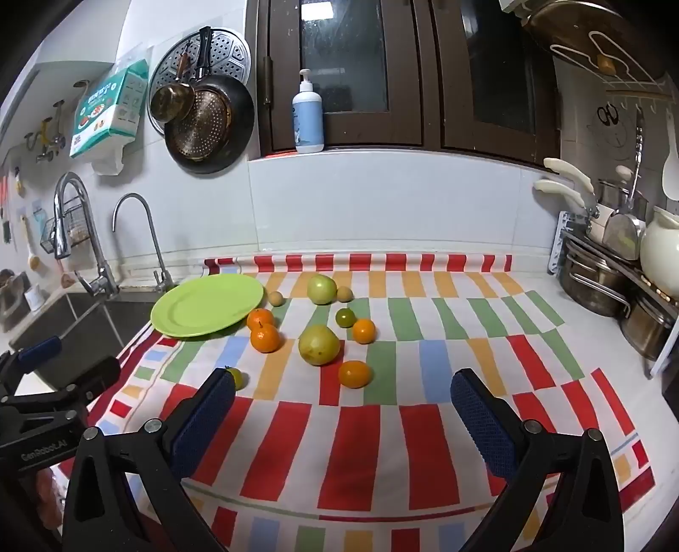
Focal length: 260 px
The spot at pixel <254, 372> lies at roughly 0.301 m from the camera.
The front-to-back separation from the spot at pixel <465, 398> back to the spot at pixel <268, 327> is 0.243 m.
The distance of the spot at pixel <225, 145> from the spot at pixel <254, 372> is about 0.418 m.
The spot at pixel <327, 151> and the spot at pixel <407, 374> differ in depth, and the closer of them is the spot at pixel <407, 374>.
